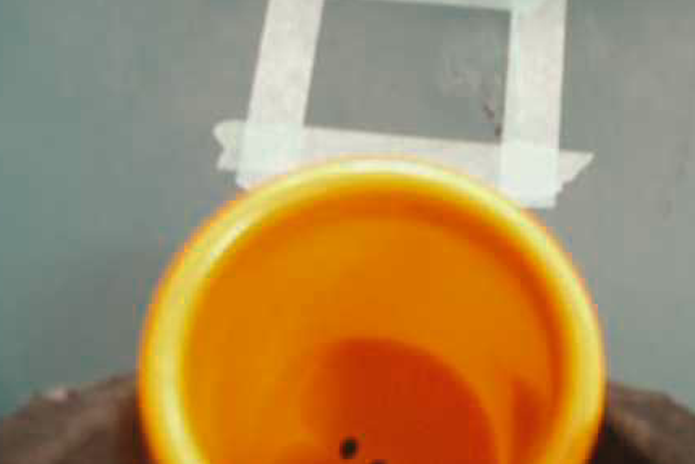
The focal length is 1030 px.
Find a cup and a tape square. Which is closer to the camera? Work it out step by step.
Cup: pixel (369, 380), depth: about 15.9 cm
Tape square: pixel (408, 80), depth: about 20.6 cm
Compare the depths: 15.9 < 20.6
Closer to the camera: cup
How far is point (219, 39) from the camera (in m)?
0.211
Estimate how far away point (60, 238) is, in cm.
19.0
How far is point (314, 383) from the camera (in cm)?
15.9
